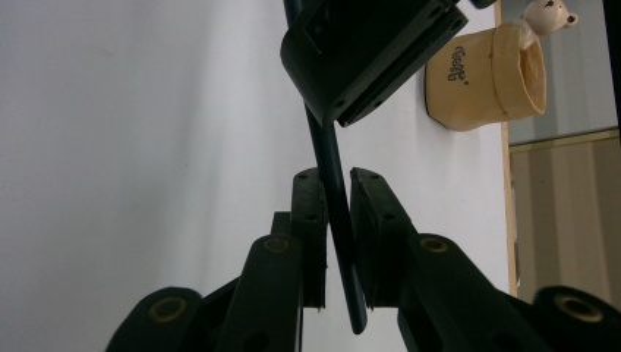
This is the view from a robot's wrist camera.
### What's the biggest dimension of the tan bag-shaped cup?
It measures roughly 10.5 centimeters.

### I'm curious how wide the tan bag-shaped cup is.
Looks like 7.3 centimeters.

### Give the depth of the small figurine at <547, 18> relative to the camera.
I'd say 22.5 centimeters.

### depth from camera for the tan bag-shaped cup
The depth is 24.7 centimeters.

